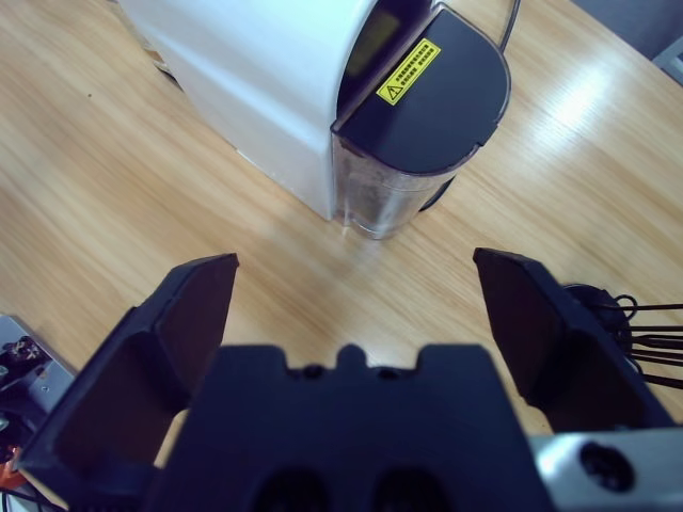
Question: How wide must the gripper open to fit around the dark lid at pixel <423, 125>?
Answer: 6.4 cm

